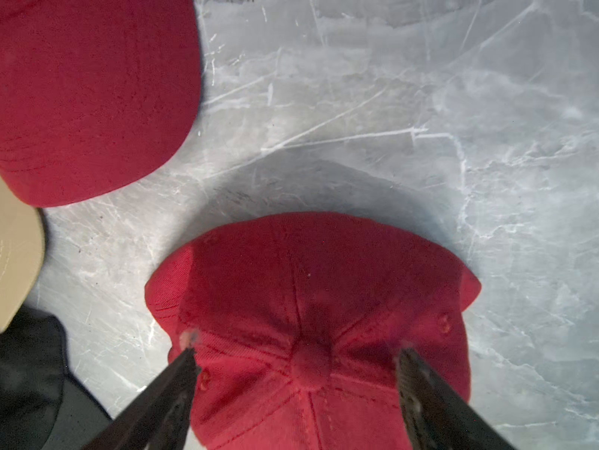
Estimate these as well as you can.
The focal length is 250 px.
Input: Assuming identical actual sizes, which would cover more pixels: the red cap near (303, 294) or the beige cap near (9, 241)?
Output: The red cap.
Input: If a scanner swept across the photo starting from its right edge, which would it reach first, the red cap near (303, 294) or the beige cap near (9, 241)?
Output: The red cap.
Input: Suppose someone stood far beyond both objects, looking straight back toward the camera. Which would be farther from them, the red cap near (303, 294) or the beige cap near (9, 241)?
Output: The red cap.
Input: A person facing the same way as the camera: which side of the beige cap near (9, 241) is the red cap near (303, 294) on for them, right or left?
Output: Right.
